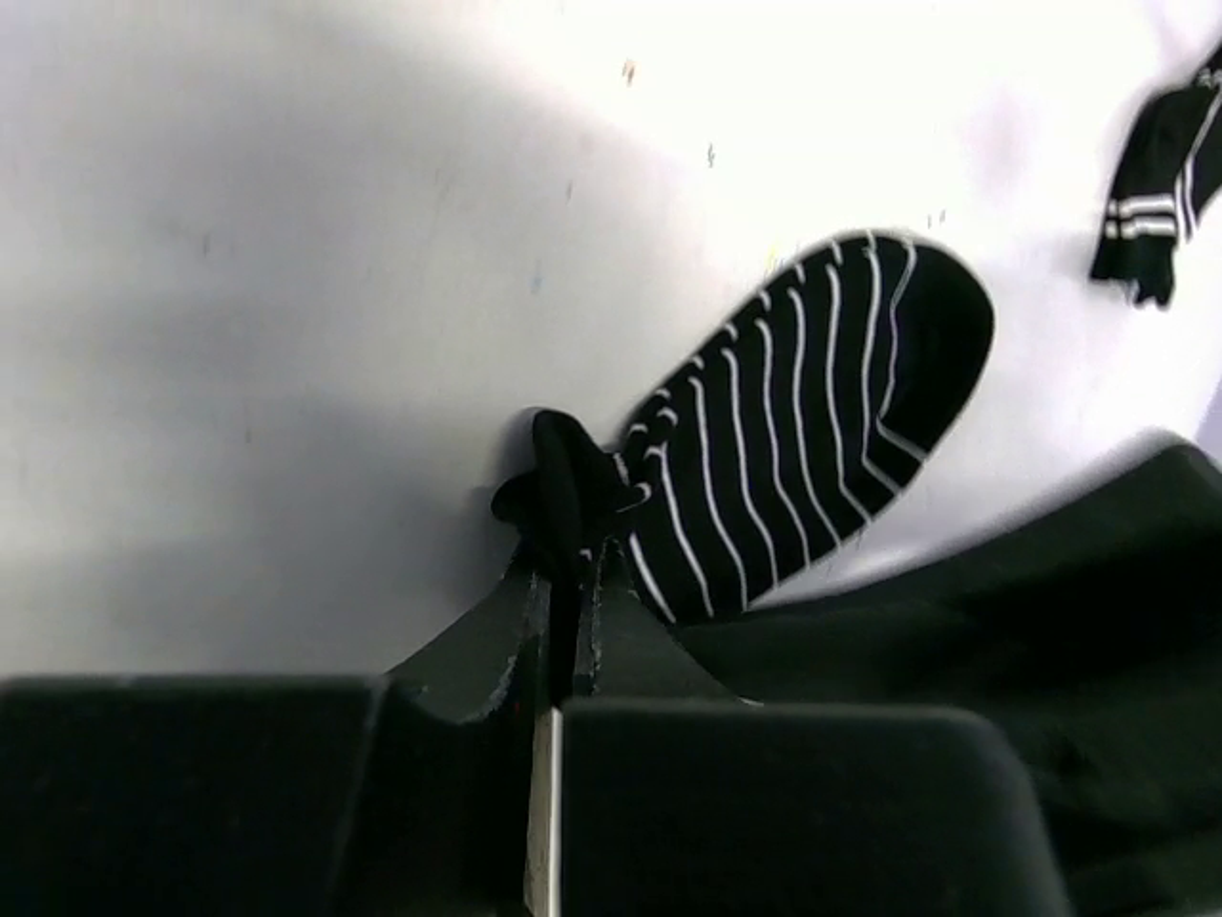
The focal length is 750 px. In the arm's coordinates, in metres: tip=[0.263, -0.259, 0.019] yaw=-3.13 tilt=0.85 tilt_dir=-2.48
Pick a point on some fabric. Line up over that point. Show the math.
Fabric: pixel (808, 411)
Where the gripper would land: (548, 533)
Gap right in the image ≈ 0.079 m
Gap up in the image ≈ 0.011 m
Image right, in the arm's axes = (cos(yaw), sin(yaw)) = (cos(-3.13), sin(-3.13)) = (-1.000, -0.012)
Image up, in the arm's axes = (-sin(yaw), cos(yaw)) = (0.012, -1.000)
Move = gap right · image right + gap up · image up = 0.079 · (-1.000, -0.012) + 0.011 · (0.012, -1.000) = (-0.079, -0.012) m
Target = tip + move = (0.263, -0.259) + (-0.079, -0.012) = (0.184, -0.271) m
Distance to move = √((-0.079)² + (-0.012)²) = 0.080 m
Lined up already (within 0.02 m)? 0.080 ≥ 0.02, so no
